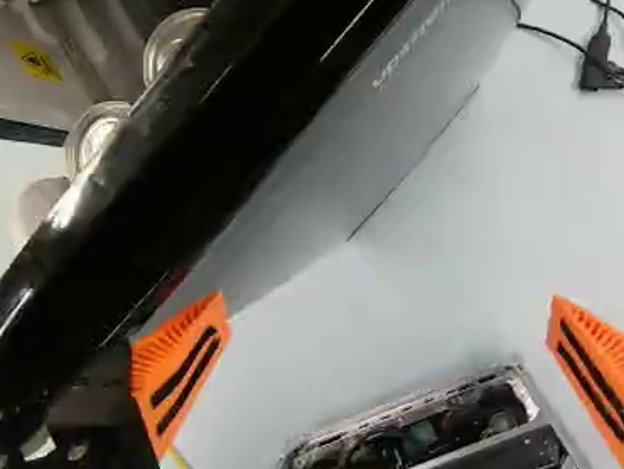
How far back from the lens is the surface at 328,441 (cm)? Round it. Digits only. Answer: 89
Estimate depth: the small dark block seen at 601,66. Use cm. Round it. Digits only. Answer: 75
The surface at 414,316 is how far from the camera (cm)? Round it. Digits only. Answer: 89
How far off is the surface at 88,398 from whoever took this picture (cm)? Round it. Digits only. Answer: 13
